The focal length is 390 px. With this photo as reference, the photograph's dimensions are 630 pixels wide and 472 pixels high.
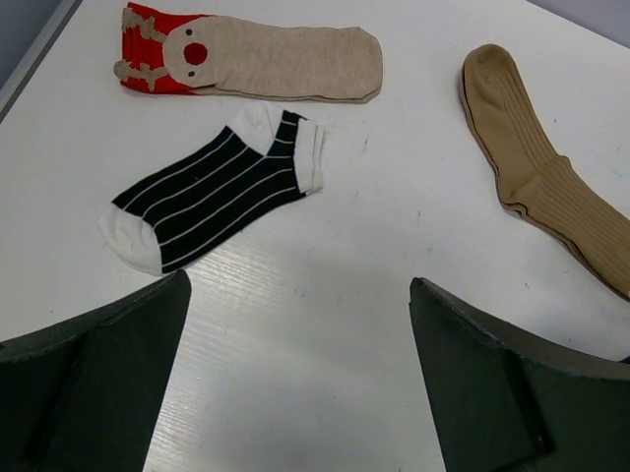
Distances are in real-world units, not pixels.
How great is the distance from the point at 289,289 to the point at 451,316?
23.6cm

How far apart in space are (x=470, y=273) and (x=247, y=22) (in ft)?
1.056

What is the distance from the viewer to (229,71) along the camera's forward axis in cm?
35.6

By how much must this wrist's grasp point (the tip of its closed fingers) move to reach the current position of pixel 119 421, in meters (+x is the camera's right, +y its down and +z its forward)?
(-0.044, 0.029, -0.051)

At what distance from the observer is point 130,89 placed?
347mm

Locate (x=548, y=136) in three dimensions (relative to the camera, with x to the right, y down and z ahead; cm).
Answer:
(25.7, -11.2, 41.6)

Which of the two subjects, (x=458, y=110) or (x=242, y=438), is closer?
(x=242, y=438)

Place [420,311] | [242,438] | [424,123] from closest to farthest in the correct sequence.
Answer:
1. [420,311]
2. [242,438]
3. [424,123]

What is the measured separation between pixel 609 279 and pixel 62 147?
52.6 cm

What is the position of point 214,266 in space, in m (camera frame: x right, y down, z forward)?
(-0.084, 0.024, 0.325)

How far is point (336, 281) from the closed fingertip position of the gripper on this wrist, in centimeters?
19.3

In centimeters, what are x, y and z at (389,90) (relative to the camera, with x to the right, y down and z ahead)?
(7.8, -15.1, 39.3)

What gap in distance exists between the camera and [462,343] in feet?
0.318

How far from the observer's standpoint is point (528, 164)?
393 millimetres

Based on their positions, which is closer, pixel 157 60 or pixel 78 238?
pixel 78 238

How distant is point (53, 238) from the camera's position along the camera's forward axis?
0.308 meters

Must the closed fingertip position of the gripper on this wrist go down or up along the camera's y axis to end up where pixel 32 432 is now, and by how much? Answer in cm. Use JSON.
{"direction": "down", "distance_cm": 1.7}

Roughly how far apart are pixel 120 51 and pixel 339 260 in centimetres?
27.9

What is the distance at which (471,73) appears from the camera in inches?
15.33

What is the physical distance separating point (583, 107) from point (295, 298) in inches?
15.48

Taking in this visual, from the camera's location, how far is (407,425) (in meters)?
0.323

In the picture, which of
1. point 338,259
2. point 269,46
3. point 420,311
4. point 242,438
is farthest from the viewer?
point 269,46

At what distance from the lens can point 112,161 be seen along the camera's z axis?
12.97 inches

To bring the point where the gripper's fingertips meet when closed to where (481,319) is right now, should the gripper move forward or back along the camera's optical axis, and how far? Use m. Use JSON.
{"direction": "back", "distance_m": 0.050}

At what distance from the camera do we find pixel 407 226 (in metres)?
0.363

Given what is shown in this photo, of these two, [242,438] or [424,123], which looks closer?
[242,438]

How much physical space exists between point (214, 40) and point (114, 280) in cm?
23.5
